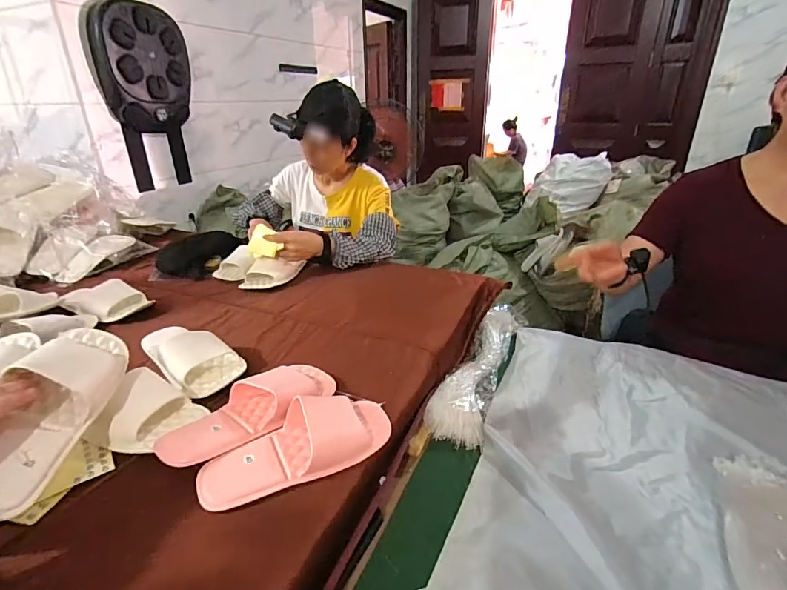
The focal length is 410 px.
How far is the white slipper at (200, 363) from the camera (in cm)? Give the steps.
Opposite edges: (157, 330), (223, 388)
Real span across the view ≈ 14.6 cm
Span in the image = sqrt((223 - 157)^2 + (388 - 330)^2) = 88 px
Depth = focal length * real span / span in the image = 410 * 14.6 / 88 = 68.0 cm
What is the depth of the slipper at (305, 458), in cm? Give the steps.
Opposite edges: (196, 480), (387, 414)
Real span across the view ≈ 24.4 cm
Span in the image = sqrt((387 - 196)^2 + (480 - 414)^2) = 202 px
Depth = focal length * real span / span in the image = 410 * 24.4 / 202 = 49.5 cm
